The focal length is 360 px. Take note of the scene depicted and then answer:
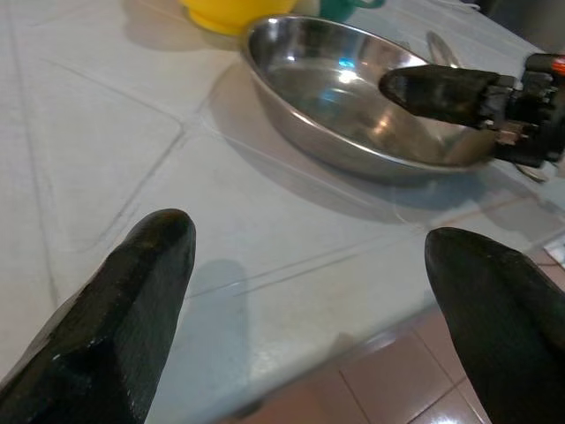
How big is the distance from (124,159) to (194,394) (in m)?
0.11

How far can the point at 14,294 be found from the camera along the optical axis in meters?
0.11

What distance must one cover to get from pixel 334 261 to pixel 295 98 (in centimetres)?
12.3

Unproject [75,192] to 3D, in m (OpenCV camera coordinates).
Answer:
(-0.085, -0.008, 0.144)

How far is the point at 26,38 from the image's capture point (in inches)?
8.07

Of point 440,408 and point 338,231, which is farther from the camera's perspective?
point 440,408

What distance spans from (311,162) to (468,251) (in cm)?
12.5

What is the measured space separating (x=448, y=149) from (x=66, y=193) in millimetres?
217

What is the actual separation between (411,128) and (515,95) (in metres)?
0.07

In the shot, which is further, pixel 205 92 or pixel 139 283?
pixel 205 92

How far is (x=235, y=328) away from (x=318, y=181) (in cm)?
9.2

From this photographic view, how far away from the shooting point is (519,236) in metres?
0.21

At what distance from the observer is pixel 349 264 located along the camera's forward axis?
15.9 centimetres

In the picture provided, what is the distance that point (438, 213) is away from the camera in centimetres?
19.9

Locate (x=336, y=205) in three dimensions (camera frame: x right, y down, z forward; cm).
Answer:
(2.5, -0.3, 18.1)

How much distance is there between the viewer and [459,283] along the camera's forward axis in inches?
3.28

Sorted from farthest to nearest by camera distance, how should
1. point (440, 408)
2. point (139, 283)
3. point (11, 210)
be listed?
point (440, 408), point (11, 210), point (139, 283)

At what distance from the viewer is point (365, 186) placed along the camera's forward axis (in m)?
0.20

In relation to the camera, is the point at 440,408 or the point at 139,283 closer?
the point at 139,283

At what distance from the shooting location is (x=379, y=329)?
14.2cm

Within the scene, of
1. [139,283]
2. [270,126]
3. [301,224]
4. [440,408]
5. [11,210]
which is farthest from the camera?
[440,408]

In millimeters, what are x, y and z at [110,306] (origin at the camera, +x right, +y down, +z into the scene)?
(-29, 16, 60)

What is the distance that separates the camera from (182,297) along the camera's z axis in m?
0.09
